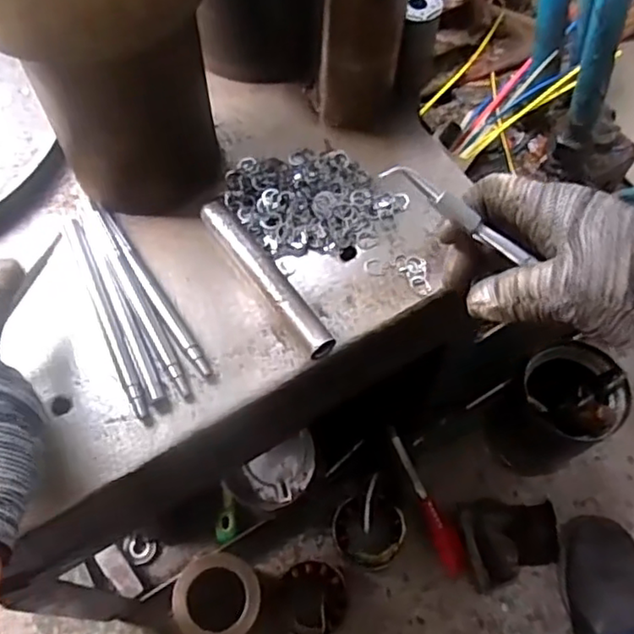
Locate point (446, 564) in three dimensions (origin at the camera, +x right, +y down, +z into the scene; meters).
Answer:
(0.157, 0.300, 0.778)

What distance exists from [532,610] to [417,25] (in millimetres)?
661

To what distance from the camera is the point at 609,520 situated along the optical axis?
31.13 inches

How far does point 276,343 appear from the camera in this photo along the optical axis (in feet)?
1.440

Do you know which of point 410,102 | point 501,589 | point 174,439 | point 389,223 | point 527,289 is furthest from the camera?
point 501,589

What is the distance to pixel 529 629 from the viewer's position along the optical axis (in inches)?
29.98

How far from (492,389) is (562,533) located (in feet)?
0.644

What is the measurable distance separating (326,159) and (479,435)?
50.3cm

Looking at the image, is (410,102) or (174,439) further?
(410,102)

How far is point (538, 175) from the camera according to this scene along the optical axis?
0.627m

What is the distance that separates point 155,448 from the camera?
0.407 meters

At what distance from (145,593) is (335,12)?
2.065ft

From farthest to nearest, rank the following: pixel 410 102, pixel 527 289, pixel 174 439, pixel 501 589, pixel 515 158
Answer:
pixel 501 589 > pixel 515 158 > pixel 410 102 > pixel 174 439 > pixel 527 289

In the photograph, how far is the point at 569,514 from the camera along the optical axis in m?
0.817

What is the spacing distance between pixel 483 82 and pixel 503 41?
6.4 centimetres

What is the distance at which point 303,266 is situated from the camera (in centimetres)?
46.9

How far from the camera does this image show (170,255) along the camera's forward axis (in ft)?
1.540

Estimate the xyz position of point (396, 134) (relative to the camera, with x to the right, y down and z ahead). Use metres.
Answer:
(0.065, -0.150, 0.532)

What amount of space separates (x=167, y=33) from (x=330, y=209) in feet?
0.545

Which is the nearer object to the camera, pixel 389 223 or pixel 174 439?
pixel 174 439

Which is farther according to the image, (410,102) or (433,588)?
(433,588)

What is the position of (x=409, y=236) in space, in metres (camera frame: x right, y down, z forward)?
(0.068, -0.060, 0.478)

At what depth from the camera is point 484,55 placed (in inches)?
27.53
